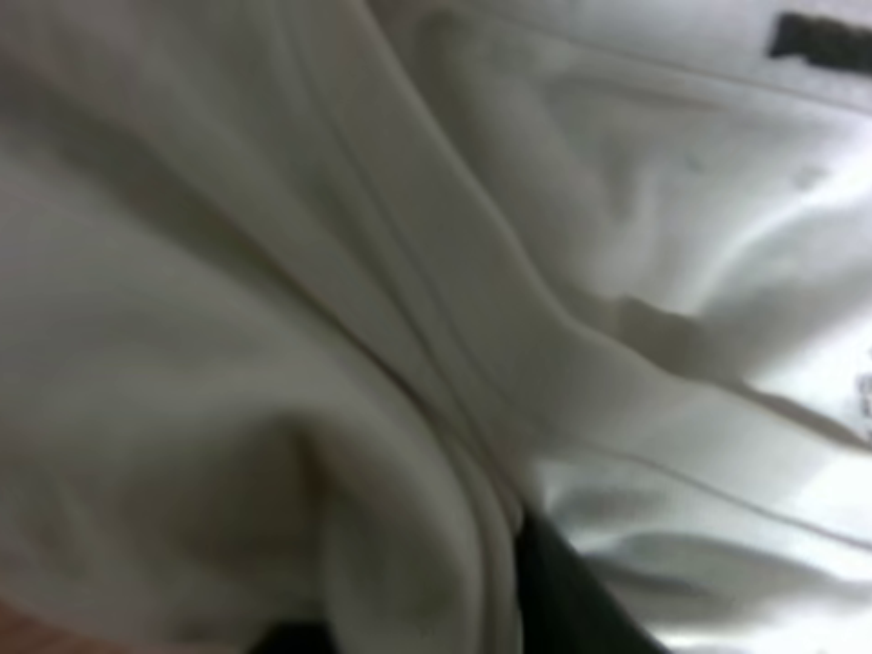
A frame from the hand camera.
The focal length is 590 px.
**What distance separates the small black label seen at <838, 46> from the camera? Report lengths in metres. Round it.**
0.09 meters

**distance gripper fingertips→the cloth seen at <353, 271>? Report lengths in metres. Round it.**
0.05 meters

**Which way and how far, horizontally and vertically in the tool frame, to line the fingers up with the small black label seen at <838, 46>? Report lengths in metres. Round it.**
0.06 meters right / 0.07 meters up

